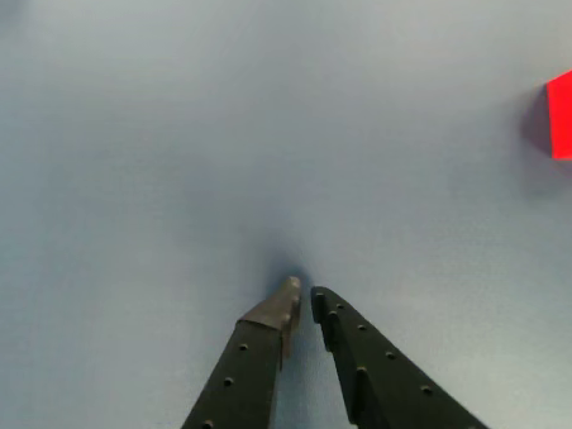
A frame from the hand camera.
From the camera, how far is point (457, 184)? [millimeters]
about 144 millimeters

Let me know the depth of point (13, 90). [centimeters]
about 13.6 centimeters

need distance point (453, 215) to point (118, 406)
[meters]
about 0.169 meters

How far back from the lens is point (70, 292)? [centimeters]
about 13.6 centimeters

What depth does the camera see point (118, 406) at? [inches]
about 5.3 inches

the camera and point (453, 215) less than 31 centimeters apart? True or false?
true

